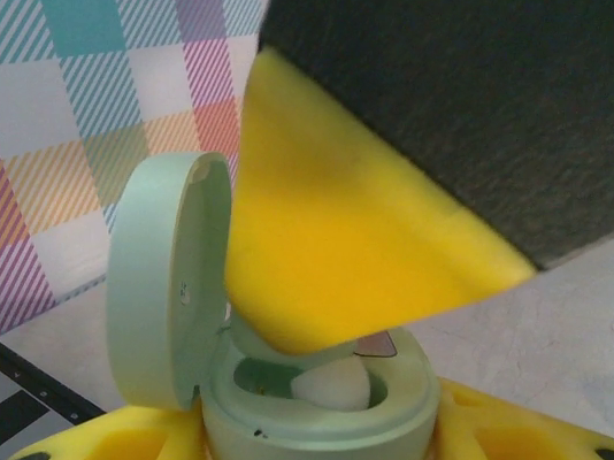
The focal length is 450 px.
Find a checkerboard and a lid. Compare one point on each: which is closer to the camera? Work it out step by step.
Checkerboard: at (9, 406), depth ≈ 32.3 cm
Lid: at (166, 307), depth ≈ 5.3 cm
Comparison: 5.3 < 32.3
Answer: lid
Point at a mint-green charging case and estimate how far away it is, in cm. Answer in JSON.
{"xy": [289, 452], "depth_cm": 5.7}
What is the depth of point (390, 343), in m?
0.083
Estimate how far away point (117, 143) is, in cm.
56.3
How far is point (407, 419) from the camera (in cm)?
6.2
